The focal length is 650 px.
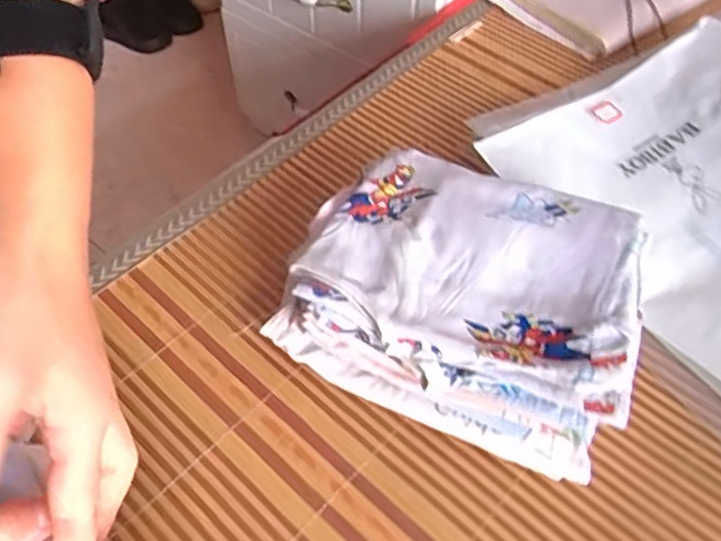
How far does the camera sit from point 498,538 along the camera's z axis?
385 mm

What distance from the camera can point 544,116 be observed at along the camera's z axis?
0.57 metres

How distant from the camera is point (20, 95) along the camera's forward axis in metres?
0.22

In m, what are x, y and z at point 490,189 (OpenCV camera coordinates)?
(0.091, -0.057, 0.454)

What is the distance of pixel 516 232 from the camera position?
430 mm

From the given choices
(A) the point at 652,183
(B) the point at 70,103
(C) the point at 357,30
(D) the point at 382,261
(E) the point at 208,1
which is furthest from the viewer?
(E) the point at 208,1

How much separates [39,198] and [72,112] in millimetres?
34

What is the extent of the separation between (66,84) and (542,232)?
1.003 ft

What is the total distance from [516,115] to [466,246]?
20.5 centimetres

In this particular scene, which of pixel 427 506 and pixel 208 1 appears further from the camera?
pixel 208 1

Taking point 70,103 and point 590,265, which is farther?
point 590,265

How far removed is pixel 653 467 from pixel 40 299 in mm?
372

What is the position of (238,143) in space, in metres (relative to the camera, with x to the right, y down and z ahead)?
(-0.240, -0.250, 1.277)

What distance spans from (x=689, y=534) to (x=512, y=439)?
11.6 centimetres

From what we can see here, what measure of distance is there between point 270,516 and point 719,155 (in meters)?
0.47

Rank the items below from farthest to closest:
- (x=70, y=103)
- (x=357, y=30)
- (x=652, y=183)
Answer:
1. (x=357, y=30)
2. (x=652, y=183)
3. (x=70, y=103)

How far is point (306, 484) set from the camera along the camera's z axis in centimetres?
40.3

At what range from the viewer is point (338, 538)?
0.38m

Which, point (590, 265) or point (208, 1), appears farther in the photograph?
point (208, 1)

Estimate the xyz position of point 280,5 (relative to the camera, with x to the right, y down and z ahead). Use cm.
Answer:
(-11.5, -37.9, 92.4)

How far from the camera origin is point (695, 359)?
444 mm

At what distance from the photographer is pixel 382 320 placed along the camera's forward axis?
392 millimetres

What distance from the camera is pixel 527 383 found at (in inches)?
14.77
